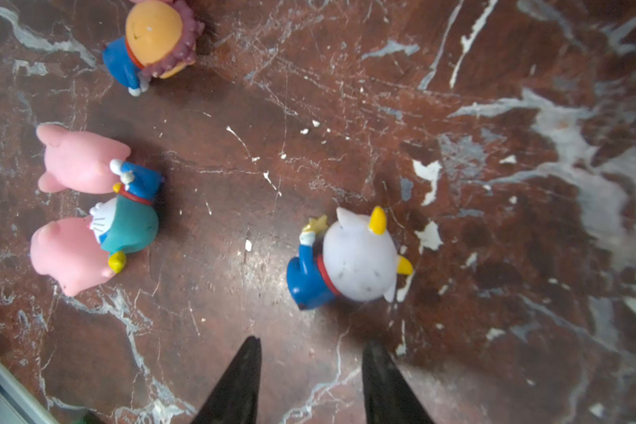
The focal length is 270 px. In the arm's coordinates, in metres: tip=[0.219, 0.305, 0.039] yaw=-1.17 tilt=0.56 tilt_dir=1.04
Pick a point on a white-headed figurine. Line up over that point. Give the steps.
White-headed figurine: at (356, 269)
Where the gripper would land: (328, 311)
Gap right in the picture: about 0.017 m
Gap up in the picture: about 0.028 m
Picture right, in the arm's axes = (cos(yaw), sin(yaw)) = (cos(-1.17), sin(-1.17)) = (0.390, -0.921)
Picture up, in the arm's axes = (-sin(yaw), cos(yaw)) = (0.921, 0.390)
Move = gap right * picture right + gap up * picture up = 0.017 * (0.390, -0.921) + 0.028 * (0.921, 0.390) = (0.032, -0.005) m
Goal = tip + move = (0.219, 0.305) + (0.032, -0.005) = (0.251, 0.300) m
Distance to move = sqrt(0.032^2 + (-0.005)^2) = 0.032 m
Lined up already (within 0.02 m)? 0.032 >= 0.02, so no
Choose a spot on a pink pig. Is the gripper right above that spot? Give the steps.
Pink pig: at (78, 157)
Where the gripper would land: (328, 311)
Gap right in the picture: about -0.123 m
Gap up in the picture: about 0.069 m
Picture right, in the arm's axes = (cos(yaw), sin(yaw)) = (cos(-1.17), sin(-1.17)) = (0.390, -0.921)
Picture up, in the arm's axes = (-sin(yaw), cos(yaw)) = (0.921, 0.390)
Move = gap right * picture right + gap up * picture up = -0.123 * (0.390, -0.921) + 0.069 * (0.921, 0.390) = (0.016, 0.140) m
Goal = tip + move = (0.219, 0.305) + (0.016, 0.140) = (0.235, 0.445) m
Distance to move = sqrt(0.016^2 + 0.140^2) = 0.141 m
Lined up (within 0.02 m)? 0.141 >= 0.02, so no
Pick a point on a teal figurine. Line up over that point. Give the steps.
Teal figurine: at (126, 221)
Where the gripper would land: (328, 311)
Gap right in the picture: about -0.092 m
Gap up in the picture: about 0.039 m
Picture right, in the arm's axes = (cos(yaw), sin(yaw)) = (cos(-1.17), sin(-1.17)) = (0.390, -0.921)
Picture up, in the arm's axes = (-sin(yaw), cos(yaw)) = (0.921, 0.390)
Move = gap right * picture right + gap up * picture up = -0.092 * (0.390, -0.921) + 0.039 * (0.921, 0.390) = (0.000, 0.100) m
Goal = tip + move = (0.219, 0.305) + (0.000, 0.100) = (0.219, 0.405) m
Distance to move = sqrt(0.000^2 + 0.100^2) = 0.100 m
Lined up already (within 0.02 m)? 0.100 >= 0.02, so no
